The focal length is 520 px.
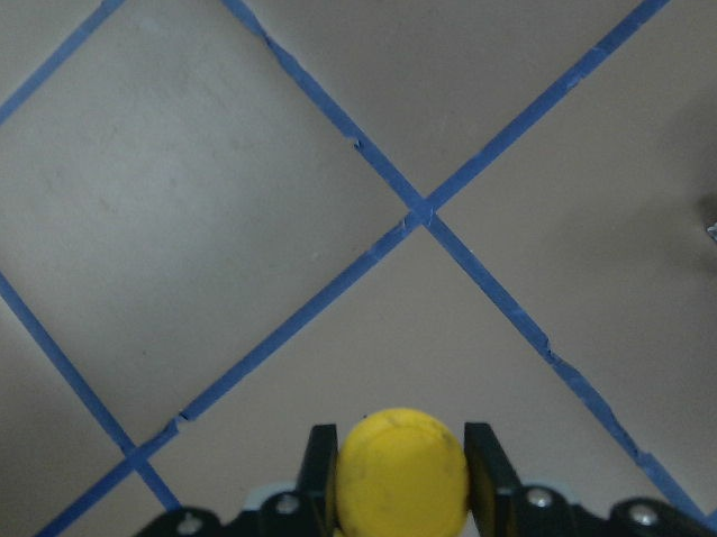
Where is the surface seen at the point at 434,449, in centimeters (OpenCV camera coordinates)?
(2.1, 5.0, 14.4)

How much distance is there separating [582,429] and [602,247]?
10.5cm

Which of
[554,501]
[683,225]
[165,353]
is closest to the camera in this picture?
[554,501]

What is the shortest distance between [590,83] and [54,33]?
0.344 metres

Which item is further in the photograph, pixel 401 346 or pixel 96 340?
pixel 96 340

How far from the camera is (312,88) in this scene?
0.323 m

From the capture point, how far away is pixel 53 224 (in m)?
0.347

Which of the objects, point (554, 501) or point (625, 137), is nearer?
point (554, 501)

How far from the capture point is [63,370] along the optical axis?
345 millimetres

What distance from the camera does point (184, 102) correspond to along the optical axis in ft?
1.099

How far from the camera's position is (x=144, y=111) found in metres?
0.339

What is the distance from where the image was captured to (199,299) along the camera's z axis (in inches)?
13.08

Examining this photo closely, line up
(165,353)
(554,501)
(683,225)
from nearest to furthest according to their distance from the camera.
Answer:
(554,501) → (683,225) → (165,353)

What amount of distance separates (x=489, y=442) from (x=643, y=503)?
4.4 cm

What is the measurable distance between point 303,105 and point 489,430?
23.9 centimetres

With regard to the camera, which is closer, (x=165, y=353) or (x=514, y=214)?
(x=514, y=214)

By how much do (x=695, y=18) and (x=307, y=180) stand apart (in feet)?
0.792

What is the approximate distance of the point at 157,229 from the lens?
0.337m

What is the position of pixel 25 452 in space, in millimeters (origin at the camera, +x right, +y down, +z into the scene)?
(-222, 123, 348)

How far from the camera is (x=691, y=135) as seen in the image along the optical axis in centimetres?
29.3

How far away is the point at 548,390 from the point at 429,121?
173 mm

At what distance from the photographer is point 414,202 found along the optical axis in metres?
0.314

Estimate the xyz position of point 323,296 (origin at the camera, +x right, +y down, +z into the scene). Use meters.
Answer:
(-0.022, 0.017, 0.321)
